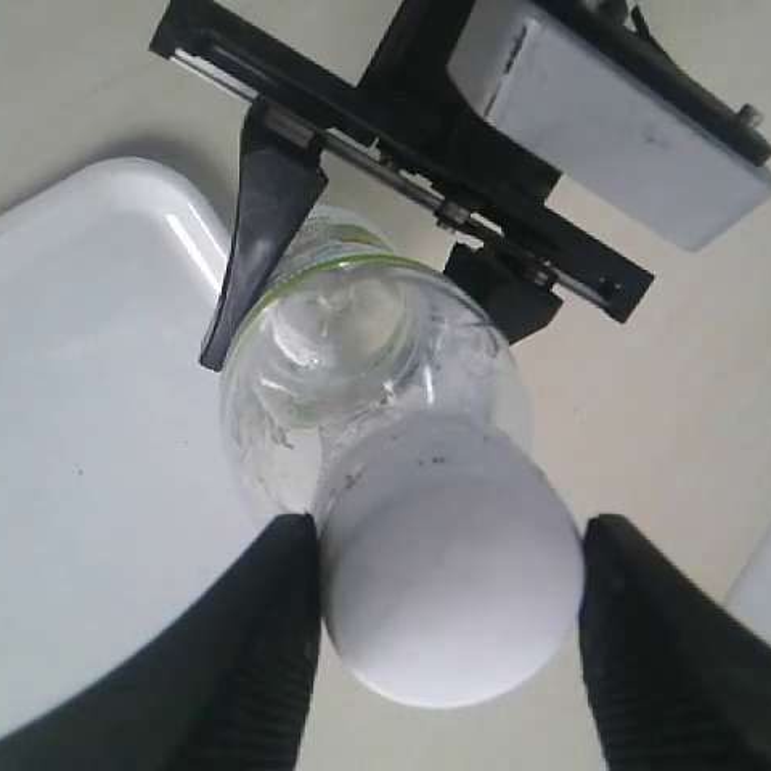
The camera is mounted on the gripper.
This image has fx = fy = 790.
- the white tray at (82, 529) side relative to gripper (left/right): left
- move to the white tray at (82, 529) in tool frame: left by 135 mm, down by 92 mm, forward by 159 mm
